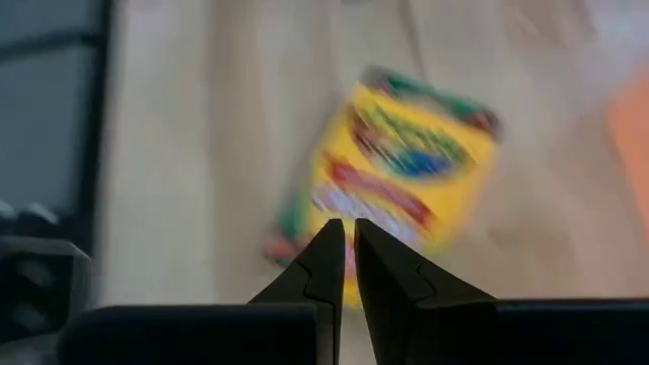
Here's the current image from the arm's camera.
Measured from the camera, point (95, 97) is 8.2 in away.
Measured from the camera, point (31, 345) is 5.3 in away.
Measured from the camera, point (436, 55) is 7.0 in away.
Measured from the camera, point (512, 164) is 6.1 in away.
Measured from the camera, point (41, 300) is 5.6 in away.
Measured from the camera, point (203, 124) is 7.5 in away.
